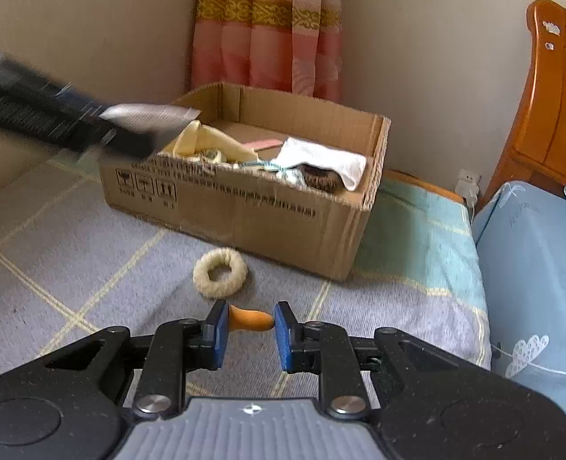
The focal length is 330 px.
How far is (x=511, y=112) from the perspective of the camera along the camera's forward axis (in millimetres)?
863

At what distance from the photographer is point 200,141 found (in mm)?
325

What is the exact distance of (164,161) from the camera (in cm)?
24.8

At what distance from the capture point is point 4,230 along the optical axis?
0.257 metres

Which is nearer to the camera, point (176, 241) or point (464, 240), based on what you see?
point (176, 241)

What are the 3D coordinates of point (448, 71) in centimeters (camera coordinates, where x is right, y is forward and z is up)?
(54.2, 87.6, 50.5)

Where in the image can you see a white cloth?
(325, 161)

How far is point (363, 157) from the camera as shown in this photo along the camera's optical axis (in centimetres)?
40.9

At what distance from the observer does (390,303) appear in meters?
0.254

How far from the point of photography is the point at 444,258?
0.308m

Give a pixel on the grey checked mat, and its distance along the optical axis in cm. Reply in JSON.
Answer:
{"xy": [20, 265], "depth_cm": 22.8}

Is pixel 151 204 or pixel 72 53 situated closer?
pixel 151 204

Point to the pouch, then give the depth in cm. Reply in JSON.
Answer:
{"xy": [151, 114], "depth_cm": 14.8}

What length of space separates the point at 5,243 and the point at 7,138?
174 mm

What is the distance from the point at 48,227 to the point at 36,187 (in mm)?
97

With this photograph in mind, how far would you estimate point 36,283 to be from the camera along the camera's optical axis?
8.58 inches

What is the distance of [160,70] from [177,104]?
1.058 feet

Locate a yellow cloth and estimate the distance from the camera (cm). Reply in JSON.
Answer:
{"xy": [210, 141], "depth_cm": 32.8}

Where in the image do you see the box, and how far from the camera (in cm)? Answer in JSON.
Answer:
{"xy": [241, 212], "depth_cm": 25.3}

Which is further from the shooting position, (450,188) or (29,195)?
(450,188)

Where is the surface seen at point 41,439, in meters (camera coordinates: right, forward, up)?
(-0.040, 0.036, -0.036)

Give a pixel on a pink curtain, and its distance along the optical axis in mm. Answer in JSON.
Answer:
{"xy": [268, 17], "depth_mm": 602}

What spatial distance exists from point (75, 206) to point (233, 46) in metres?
0.530
